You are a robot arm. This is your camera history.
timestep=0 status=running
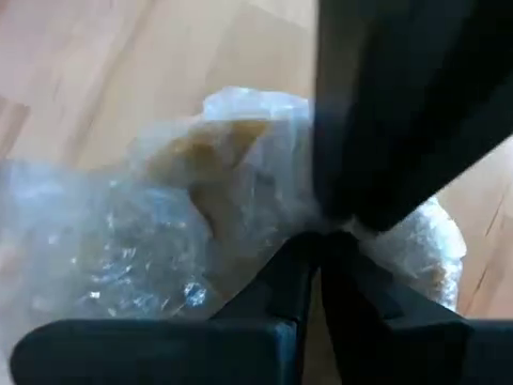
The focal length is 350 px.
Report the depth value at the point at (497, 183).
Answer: 14.7 cm
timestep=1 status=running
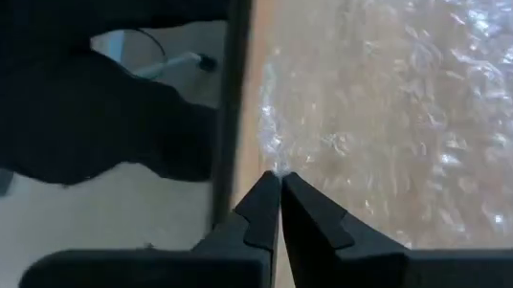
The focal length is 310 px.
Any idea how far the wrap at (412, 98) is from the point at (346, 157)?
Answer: 4.7 cm
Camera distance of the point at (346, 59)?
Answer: 17.8 cm
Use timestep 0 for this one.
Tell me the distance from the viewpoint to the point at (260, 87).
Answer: 13.0 cm
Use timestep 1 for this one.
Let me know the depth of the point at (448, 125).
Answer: 15.9 cm
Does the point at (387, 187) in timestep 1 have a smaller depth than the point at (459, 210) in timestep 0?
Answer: no
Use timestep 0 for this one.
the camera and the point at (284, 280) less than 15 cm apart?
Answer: yes
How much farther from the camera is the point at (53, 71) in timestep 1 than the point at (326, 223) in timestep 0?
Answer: 24.9 cm
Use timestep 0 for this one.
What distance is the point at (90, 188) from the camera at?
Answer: 10.9 cm
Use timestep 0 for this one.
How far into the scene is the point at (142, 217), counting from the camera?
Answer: 10.5 cm
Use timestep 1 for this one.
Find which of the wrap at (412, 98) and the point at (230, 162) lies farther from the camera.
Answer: the point at (230, 162)
